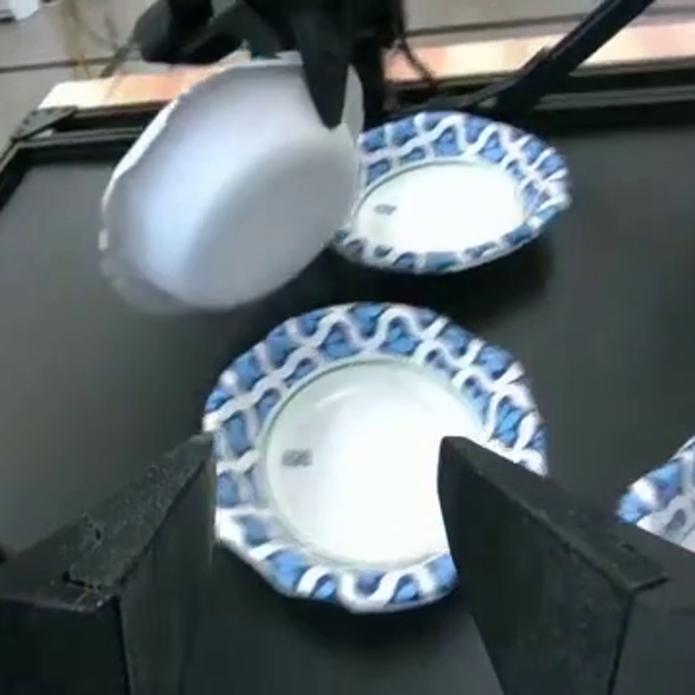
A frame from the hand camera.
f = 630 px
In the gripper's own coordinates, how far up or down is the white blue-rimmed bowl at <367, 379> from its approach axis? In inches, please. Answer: down by 3.8
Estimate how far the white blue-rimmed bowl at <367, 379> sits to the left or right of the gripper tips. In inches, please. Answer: right by 2.0
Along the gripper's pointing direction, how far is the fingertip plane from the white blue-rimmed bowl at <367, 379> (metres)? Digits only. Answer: 0.273
